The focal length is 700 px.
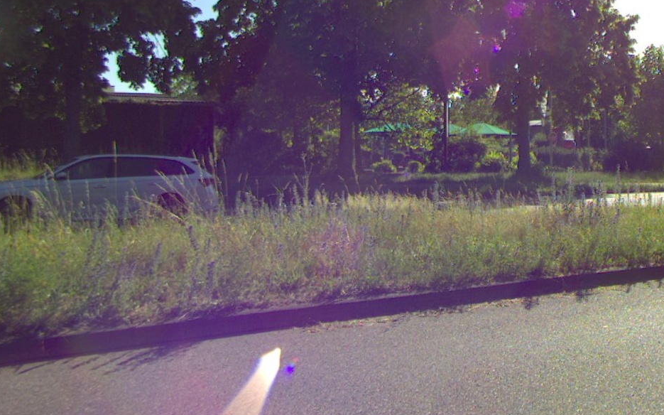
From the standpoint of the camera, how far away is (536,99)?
3934 centimetres

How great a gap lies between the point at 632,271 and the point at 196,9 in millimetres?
19690

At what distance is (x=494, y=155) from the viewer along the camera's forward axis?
130ft

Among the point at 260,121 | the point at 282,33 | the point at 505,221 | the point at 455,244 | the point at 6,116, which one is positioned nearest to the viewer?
the point at 455,244

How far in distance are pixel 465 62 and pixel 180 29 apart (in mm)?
13110

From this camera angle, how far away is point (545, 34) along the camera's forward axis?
27.6 m

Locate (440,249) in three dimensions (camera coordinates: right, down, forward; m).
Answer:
(1.10, 0.41, 6.98)

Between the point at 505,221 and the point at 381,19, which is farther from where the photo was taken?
the point at 381,19

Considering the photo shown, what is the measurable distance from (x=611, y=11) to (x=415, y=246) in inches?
1119

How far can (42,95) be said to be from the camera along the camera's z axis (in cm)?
2661

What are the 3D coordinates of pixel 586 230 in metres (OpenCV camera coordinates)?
(2.95, 0.27, 7.86)

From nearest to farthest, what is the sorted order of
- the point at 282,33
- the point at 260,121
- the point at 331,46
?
1. the point at 331,46
2. the point at 282,33
3. the point at 260,121

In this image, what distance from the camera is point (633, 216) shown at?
877cm

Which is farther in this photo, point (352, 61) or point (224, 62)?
point (224, 62)

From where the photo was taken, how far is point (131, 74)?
2317cm

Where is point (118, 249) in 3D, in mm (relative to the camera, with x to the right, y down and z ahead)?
(-1898, 351, 6784)

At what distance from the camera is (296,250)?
290 inches

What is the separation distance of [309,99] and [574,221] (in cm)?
2507

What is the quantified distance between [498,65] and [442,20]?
3.07 meters

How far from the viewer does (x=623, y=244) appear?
7.63 meters

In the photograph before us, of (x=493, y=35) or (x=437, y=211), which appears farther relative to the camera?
(x=493, y=35)

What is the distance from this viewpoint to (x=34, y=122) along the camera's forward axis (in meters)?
32.8

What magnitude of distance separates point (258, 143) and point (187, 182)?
2089 cm
